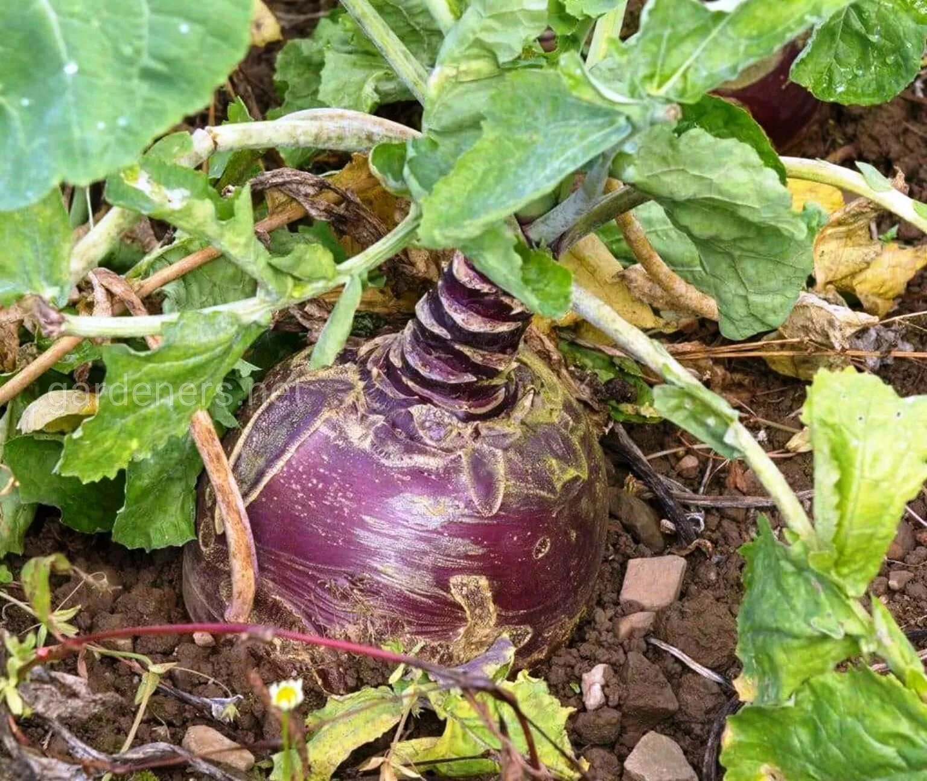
Q: So how far away from us is the green leaf @ (519, 153) in this picture?
A: roughly 48.5 cm
Q: Quick check: width of the rutabaga root vegetable @ (417, 488)?
A: roughly 13.7 cm
Q: How wide is the thick green stem @ (247, 304), so I know how far to open the claw?
A: roughly 0.7 cm
Q: The dried twig @ (213, 471): how wide?
A: roughly 0.7 cm
Q: What's the distance to the rutabaga root vegetable @ (417, 488) from the camera position?
A: roughly 56.6 cm
